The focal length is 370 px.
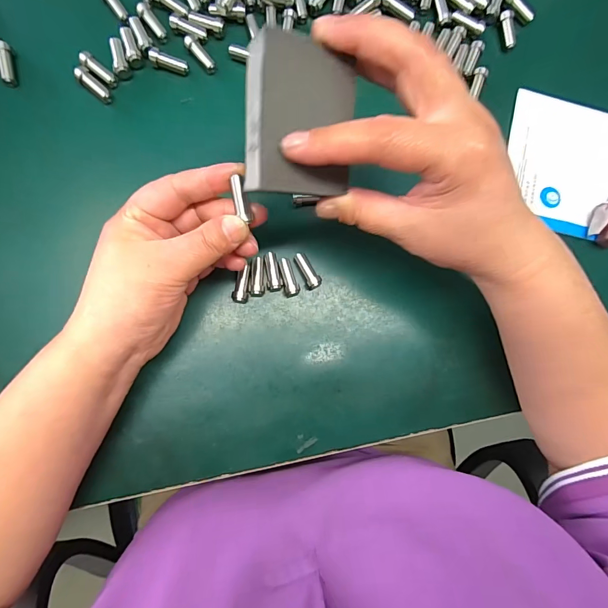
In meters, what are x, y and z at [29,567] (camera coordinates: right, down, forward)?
(-0.160, 0.153, 0.208)

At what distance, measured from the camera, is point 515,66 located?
31.2cm

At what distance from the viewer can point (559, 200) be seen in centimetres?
30.1

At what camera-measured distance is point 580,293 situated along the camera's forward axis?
0.702 feet

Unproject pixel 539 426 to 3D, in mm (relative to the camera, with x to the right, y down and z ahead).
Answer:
(165, 87, 266)

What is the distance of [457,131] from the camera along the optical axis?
166 mm

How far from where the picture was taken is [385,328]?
0.275 m

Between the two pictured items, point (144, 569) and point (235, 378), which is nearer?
point (144, 569)

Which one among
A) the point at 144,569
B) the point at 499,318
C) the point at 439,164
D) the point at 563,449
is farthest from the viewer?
the point at 563,449

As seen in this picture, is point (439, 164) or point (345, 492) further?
point (345, 492)

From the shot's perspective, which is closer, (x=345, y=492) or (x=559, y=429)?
(x=345, y=492)

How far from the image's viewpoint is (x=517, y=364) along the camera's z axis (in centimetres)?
25.5

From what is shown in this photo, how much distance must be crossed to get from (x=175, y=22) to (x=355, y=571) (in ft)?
1.214

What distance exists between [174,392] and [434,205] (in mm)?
200

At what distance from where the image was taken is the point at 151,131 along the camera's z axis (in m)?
0.274

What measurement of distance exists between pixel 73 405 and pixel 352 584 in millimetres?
172

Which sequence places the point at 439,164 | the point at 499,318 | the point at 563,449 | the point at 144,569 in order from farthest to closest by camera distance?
the point at 563,449, the point at 499,318, the point at 144,569, the point at 439,164

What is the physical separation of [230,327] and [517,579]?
0.696 feet

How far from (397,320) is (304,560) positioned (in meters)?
0.164

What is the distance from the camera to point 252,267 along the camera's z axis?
0.263 m

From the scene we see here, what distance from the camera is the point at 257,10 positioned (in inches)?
11.26

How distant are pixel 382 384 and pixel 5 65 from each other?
0.347 meters

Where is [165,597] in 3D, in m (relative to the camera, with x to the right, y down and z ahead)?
(-0.069, 0.145, 0.178)
